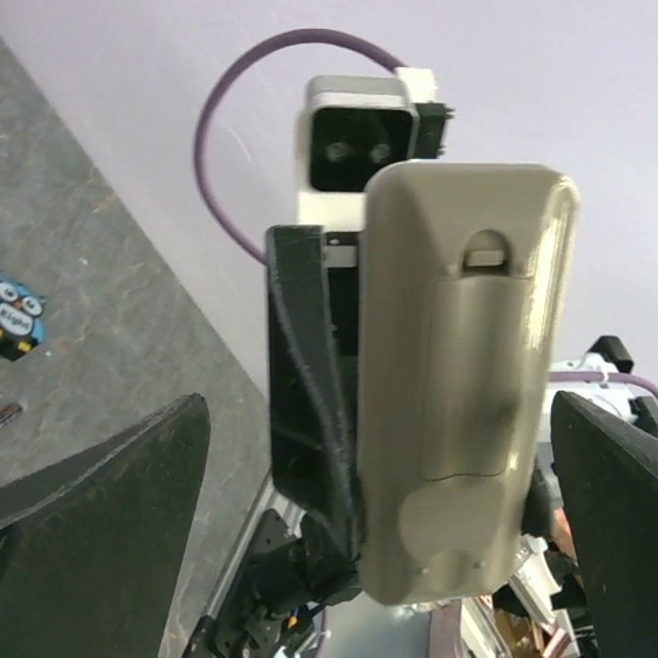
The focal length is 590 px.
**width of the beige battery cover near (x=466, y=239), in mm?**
Approximately 47 mm.

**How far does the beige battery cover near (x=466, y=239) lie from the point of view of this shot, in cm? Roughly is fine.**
Approximately 13 cm.

